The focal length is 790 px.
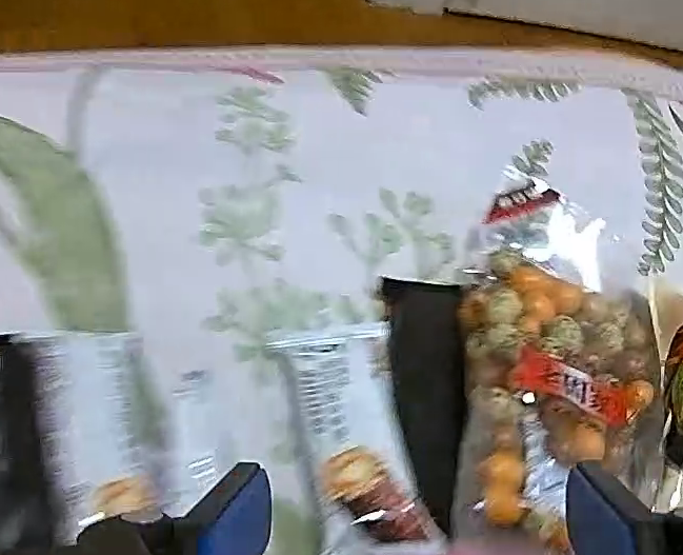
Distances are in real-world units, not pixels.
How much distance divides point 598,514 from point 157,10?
3.902 ft

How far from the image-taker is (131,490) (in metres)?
0.253

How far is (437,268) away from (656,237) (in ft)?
0.488

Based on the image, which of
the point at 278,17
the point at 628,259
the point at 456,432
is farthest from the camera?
the point at 278,17

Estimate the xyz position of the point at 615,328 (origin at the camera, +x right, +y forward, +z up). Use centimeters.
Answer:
(12.4, 34.4, -2.3)

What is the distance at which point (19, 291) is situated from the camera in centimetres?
31.0

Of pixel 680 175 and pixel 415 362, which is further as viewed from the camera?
pixel 680 175

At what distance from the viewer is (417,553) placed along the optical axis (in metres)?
0.277

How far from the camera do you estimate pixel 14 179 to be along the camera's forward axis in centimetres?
34.4

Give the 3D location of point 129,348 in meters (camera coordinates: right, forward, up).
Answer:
(-0.081, 0.294, -0.027)

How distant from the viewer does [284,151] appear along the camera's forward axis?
39.8cm

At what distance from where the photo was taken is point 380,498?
27.4cm

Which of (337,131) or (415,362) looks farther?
(337,131)

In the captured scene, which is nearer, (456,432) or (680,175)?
(456,432)

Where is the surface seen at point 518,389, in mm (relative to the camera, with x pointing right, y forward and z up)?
(68, 299, -43)

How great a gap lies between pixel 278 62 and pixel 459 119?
113 mm

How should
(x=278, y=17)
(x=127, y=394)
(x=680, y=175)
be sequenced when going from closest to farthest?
(x=127, y=394) < (x=680, y=175) < (x=278, y=17)

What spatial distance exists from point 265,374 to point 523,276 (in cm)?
11.9

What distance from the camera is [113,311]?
316 millimetres

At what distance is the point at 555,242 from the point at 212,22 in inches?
37.17

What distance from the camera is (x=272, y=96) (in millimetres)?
423

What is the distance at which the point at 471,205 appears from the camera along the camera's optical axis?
0.408 metres

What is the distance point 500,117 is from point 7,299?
0.300m
